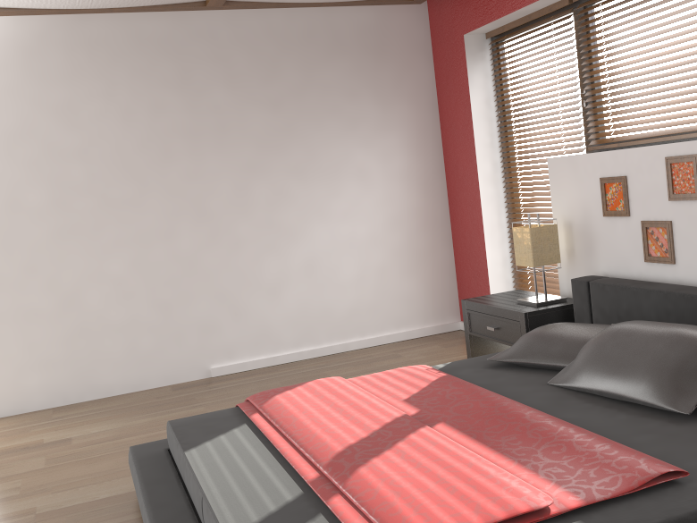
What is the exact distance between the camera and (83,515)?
3200 mm

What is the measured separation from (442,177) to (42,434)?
320cm

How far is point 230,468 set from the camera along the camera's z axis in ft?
8.56

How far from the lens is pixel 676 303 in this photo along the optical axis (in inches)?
132

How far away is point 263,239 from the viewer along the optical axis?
215 inches

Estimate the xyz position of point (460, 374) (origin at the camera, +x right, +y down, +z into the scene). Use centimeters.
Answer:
(49, 49, 344)

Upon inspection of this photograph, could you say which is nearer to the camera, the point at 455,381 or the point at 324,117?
the point at 455,381

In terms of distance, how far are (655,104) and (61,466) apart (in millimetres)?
3434

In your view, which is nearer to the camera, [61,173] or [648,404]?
[648,404]

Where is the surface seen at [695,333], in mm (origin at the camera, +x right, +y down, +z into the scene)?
(1192, 249, 2692)

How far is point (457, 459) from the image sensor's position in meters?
2.29

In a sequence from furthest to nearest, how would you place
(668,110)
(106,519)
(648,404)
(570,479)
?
(668,110) → (106,519) → (648,404) → (570,479)

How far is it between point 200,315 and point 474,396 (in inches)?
111

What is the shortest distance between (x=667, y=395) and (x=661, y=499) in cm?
67

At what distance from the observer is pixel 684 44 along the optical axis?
3.79m

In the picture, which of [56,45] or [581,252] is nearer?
[581,252]

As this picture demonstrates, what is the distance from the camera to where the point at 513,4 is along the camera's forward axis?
471cm

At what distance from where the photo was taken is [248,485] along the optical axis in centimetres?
243

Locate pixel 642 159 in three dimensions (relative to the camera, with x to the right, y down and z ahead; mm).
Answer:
(1391, -483, 3704)

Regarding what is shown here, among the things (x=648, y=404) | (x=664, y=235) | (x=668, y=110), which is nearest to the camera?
(x=648, y=404)

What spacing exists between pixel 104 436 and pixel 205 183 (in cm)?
181

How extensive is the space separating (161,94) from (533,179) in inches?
97.9

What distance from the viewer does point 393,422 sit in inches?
106
